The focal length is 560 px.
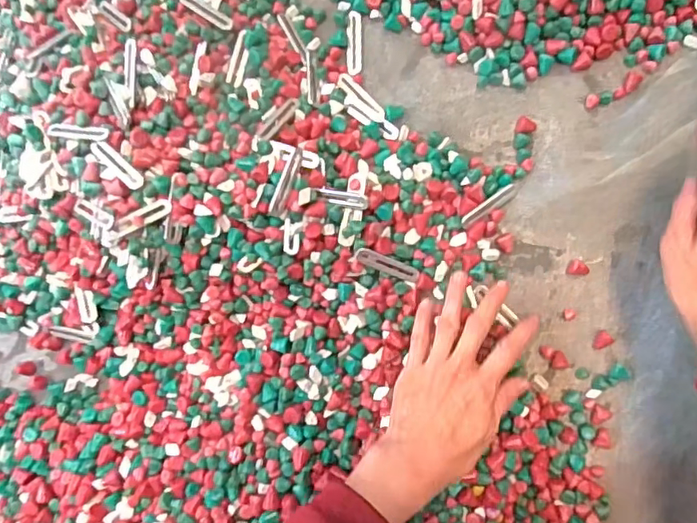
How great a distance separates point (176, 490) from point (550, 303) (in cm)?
35.0

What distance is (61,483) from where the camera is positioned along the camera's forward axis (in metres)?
0.499

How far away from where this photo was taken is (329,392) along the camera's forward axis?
465 mm

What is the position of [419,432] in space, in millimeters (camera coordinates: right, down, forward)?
(50, 120, 386)

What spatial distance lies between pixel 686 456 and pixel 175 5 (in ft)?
1.937

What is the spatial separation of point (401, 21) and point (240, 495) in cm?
43.3

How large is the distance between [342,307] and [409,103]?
0.192 metres

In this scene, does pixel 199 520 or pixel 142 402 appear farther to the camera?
pixel 142 402

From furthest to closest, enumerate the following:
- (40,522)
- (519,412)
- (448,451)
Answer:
(40,522) > (519,412) > (448,451)

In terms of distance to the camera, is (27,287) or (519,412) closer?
(519,412)

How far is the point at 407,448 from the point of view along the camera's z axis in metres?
0.376

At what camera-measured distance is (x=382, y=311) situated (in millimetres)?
474

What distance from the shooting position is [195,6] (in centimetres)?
52.5

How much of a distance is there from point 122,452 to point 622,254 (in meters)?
0.462

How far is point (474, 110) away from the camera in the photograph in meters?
0.497

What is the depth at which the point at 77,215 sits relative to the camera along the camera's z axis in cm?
49.1

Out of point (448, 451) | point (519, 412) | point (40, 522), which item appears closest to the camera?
point (448, 451)

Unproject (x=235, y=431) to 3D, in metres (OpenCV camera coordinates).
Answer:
(-0.093, 0.141, 0.465)

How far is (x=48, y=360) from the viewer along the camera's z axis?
0.540 m

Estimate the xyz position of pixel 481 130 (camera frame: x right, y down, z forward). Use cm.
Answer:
(11.8, -11.5, 49.4)

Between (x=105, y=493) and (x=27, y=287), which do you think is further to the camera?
(x=27, y=287)

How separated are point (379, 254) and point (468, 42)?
204 millimetres

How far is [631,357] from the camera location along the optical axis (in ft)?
1.448
